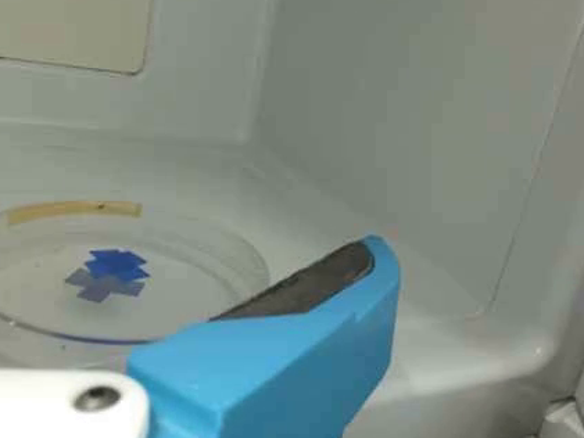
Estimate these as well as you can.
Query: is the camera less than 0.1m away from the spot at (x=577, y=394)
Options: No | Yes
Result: No
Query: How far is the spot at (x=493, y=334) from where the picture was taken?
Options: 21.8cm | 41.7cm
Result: 21.8cm
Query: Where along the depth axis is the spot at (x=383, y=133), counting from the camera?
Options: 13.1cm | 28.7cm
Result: 28.7cm
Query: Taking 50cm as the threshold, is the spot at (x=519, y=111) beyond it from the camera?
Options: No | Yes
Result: No
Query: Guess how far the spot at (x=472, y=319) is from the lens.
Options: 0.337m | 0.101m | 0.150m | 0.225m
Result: 0.225m
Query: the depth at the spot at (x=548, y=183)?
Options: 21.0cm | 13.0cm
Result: 21.0cm
